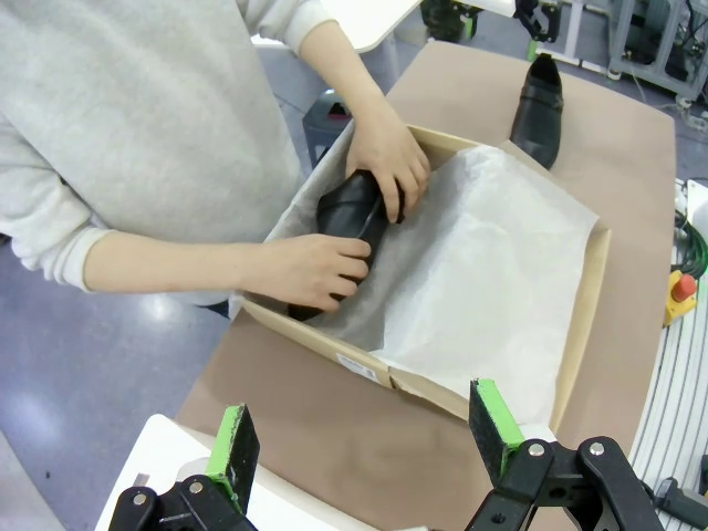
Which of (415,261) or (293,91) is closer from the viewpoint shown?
(415,261)

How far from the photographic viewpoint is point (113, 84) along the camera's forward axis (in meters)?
0.352

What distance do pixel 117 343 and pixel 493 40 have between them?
2.805m

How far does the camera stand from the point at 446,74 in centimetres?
76.9

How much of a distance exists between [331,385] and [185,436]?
209 millimetres

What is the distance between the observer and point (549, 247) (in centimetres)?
50.4

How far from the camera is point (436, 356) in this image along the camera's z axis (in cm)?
41.0

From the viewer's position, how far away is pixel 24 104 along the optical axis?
0.960 ft

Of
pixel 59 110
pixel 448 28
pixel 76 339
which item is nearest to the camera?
pixel 59 110

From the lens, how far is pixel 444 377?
0.406 meters

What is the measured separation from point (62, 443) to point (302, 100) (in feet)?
7.590

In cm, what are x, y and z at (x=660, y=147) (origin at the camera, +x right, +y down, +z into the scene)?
(60.6, -24.5, 60.2)

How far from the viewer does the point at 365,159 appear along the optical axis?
0.508m

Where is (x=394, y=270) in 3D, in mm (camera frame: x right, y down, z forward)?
(58, -2, 583)

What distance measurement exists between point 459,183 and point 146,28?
434 mm

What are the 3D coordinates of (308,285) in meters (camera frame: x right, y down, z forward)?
(-0.052, 0.016, 0.454)

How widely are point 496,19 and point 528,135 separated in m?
2.393

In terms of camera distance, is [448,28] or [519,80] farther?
[448,28]

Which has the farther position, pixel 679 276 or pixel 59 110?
pixel 679 276

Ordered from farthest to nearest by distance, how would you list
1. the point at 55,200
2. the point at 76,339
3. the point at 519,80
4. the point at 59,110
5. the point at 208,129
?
the point at 76,339 → the point at 519,80 → the point at 208,129 → the point at 55,200 → the point at 59,110

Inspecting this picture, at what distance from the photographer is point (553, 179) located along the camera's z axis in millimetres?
520

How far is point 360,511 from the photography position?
44.3 centimetres

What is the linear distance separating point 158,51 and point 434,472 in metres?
0.605
